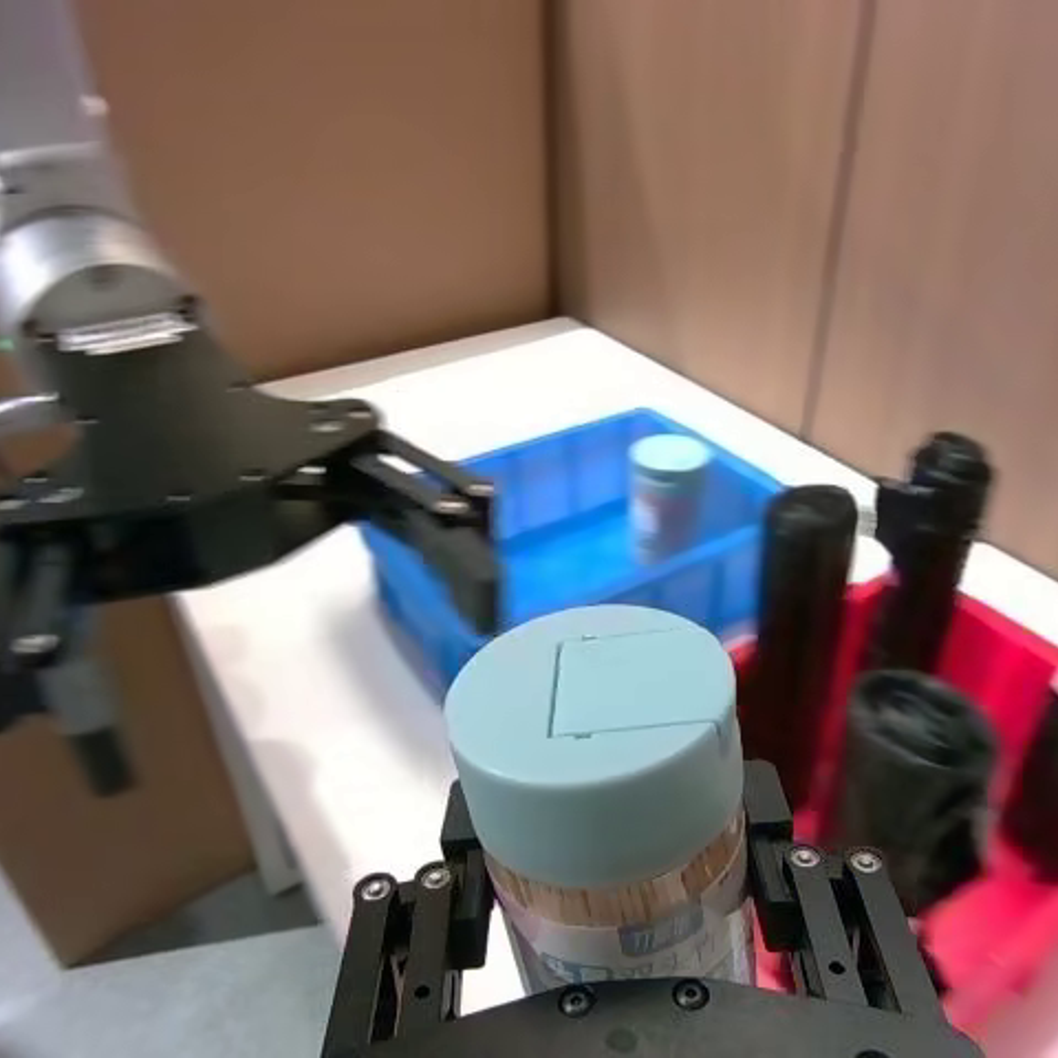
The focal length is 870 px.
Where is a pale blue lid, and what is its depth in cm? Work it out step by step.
Pixel: (591, 717)
Edge pixels: (457, 760), (738, 732)
Size in pixels = √((738 − 457)² + (760 − 732)²) = 282 px
Physical size ≈ 4.1 cm
Distance from the camera = focal length × physical size ÷ size in pixels = 870 × 4.1 ÷ 282 = 12.6 cm
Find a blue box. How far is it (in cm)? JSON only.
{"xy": [563, 483], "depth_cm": 62.0}
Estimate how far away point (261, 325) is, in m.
0.827
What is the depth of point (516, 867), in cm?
12.6
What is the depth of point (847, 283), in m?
0.655
